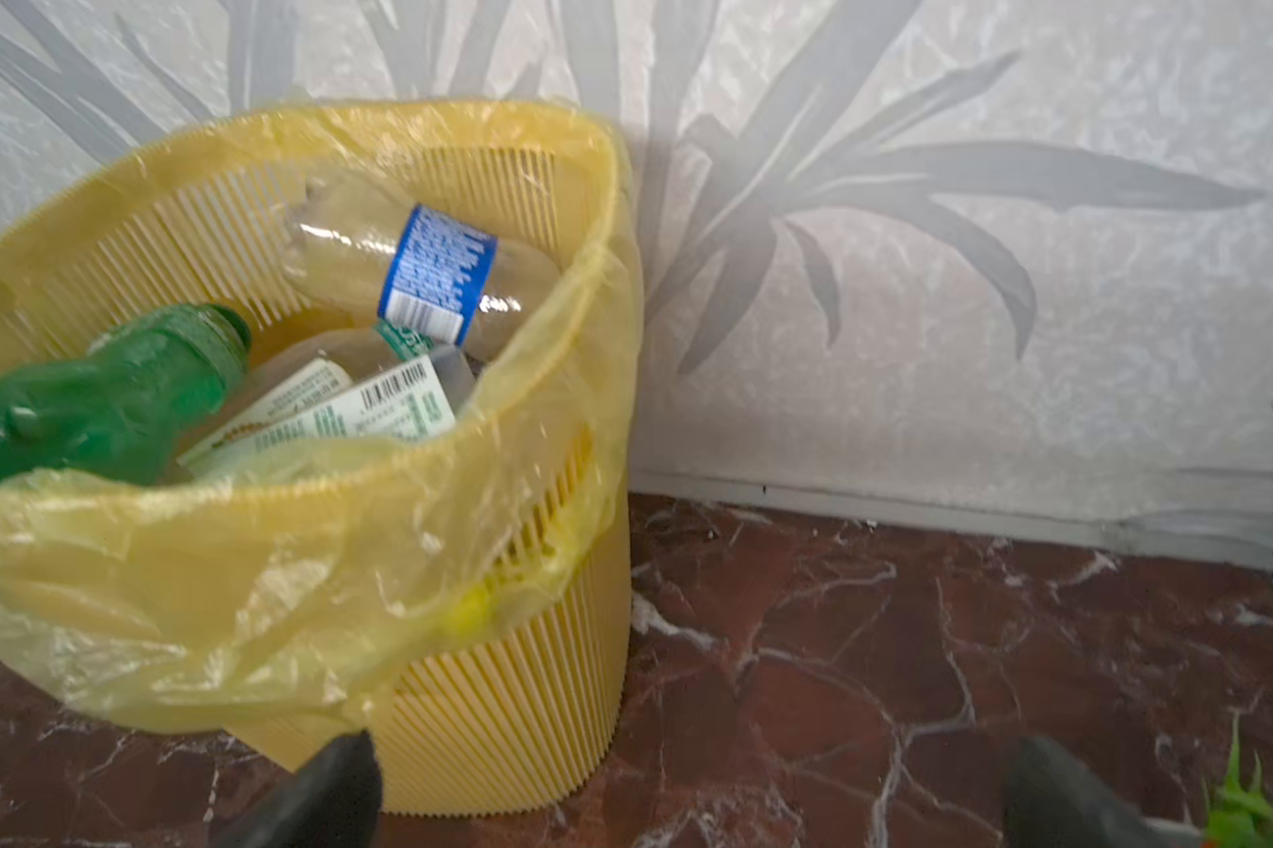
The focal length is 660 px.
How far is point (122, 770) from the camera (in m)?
0.412
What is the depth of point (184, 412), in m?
0.285
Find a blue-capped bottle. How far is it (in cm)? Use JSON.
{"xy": [382, 257], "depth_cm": 30.4}
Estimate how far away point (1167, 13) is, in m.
0.315
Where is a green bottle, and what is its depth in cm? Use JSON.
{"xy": [100, 413], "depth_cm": 25.5}
